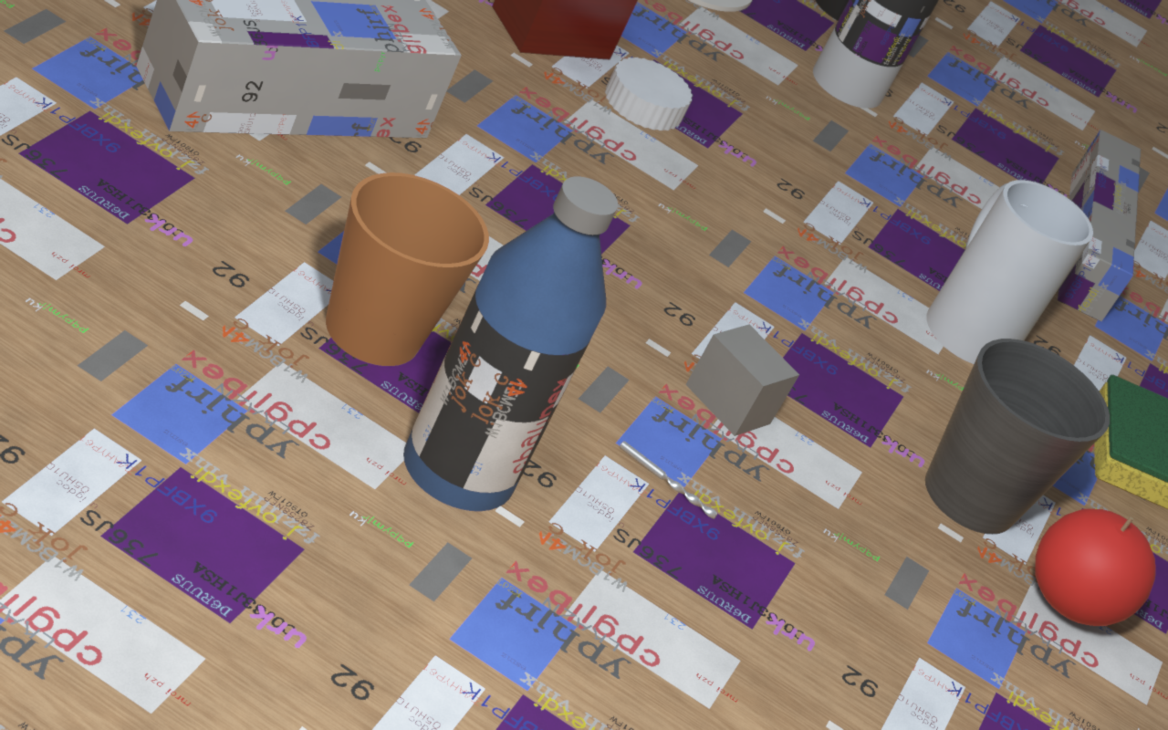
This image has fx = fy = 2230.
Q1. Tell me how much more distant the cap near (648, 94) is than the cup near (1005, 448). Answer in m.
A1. 0.26 m

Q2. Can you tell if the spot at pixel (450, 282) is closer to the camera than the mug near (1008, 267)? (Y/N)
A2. Y

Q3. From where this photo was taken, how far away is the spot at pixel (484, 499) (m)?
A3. 1.21 m

